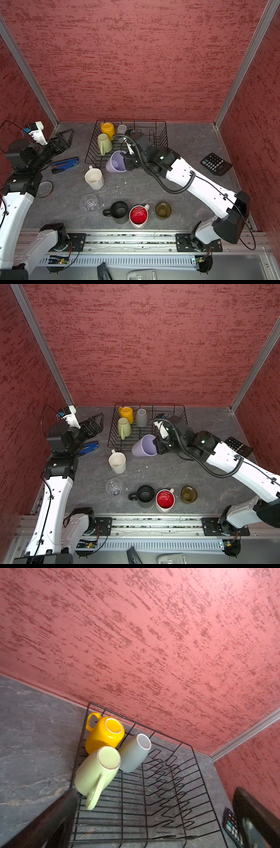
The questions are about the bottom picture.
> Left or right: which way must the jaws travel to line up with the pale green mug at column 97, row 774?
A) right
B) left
B
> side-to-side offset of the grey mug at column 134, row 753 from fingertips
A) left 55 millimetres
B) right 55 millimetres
A
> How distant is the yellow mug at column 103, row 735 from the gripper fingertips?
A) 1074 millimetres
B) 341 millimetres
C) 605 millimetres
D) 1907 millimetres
B
